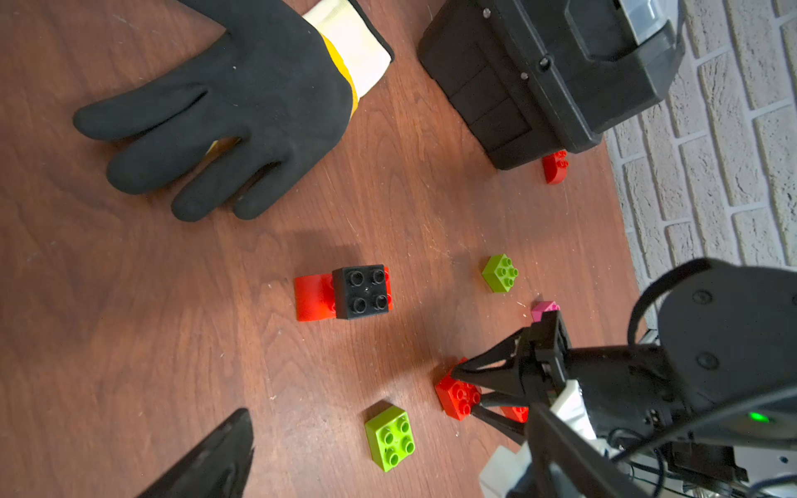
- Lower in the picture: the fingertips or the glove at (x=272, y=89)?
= the fingertips
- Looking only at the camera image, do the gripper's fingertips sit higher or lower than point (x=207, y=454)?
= higher
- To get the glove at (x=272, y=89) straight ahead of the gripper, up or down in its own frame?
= up
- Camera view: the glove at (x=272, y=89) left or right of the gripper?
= left
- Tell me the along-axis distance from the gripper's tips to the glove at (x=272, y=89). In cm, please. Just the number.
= 18
